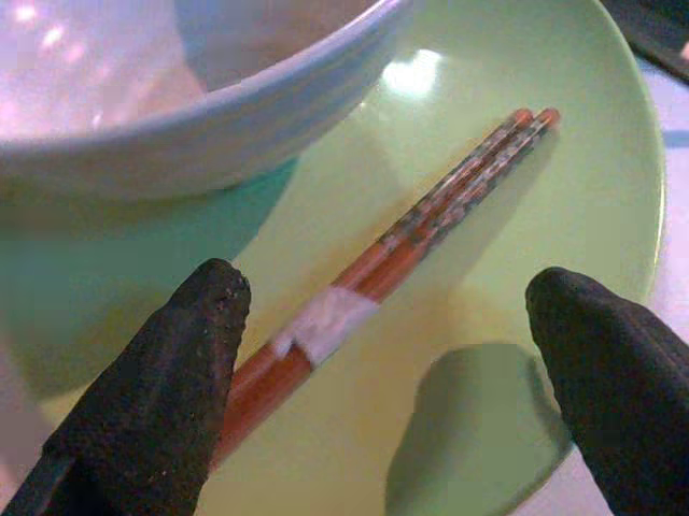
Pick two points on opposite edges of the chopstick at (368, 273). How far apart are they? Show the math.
Real size ≈ 1.3 cm
Edge pixels: (356, 260), (389, 294)
Apparent size = √((389 − 356)² + (294 − 260)²) = 47 px
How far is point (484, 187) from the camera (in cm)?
12.8
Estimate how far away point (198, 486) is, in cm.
7.0
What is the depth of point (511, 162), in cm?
13.1
